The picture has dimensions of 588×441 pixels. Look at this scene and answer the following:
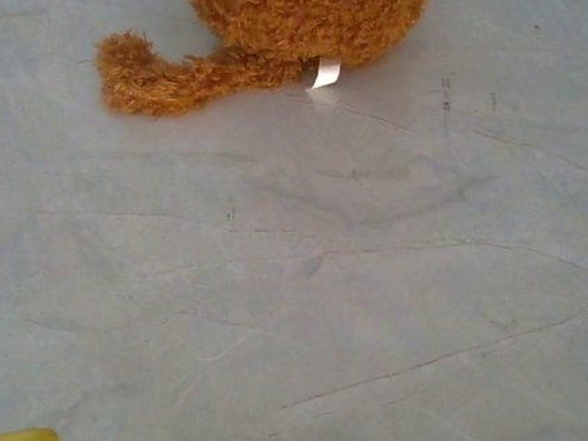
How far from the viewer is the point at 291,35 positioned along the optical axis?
229mm

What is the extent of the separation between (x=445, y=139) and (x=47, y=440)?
7.50 inches

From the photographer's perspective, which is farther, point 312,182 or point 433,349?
point 312,182

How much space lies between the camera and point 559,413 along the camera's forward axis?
14.5 cm

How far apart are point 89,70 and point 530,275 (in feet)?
0.75

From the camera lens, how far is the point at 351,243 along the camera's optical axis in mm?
192

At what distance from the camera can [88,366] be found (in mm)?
164

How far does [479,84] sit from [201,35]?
0.488 feet

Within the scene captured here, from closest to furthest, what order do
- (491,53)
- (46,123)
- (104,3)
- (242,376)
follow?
(242,376), (46,123), (491,53), (104,3)

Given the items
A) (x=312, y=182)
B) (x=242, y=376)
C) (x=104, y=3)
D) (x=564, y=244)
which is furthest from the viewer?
(x=104, y=3)

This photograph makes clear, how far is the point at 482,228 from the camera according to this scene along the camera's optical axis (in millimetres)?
194

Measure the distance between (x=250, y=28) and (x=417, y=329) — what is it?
0.470 ft

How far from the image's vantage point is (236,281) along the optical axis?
7.20 inches

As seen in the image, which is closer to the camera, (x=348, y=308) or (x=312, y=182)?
(x=348, y=308)

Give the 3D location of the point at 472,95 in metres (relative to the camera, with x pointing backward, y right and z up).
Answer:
(-0.250, 0.085, 0.059)

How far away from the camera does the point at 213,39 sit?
29.2 cm

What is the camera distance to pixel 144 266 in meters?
0.19

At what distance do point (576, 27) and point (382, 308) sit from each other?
0.22m

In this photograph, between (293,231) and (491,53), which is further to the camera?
(491,53)

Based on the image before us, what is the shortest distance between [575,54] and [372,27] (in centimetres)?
11.9

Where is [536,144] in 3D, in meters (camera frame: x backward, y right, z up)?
(-0.224, 0.104, 0.033)

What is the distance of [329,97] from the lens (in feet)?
0.83

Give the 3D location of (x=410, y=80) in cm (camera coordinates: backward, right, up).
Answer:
(-26.0, 5.7, 6.8)
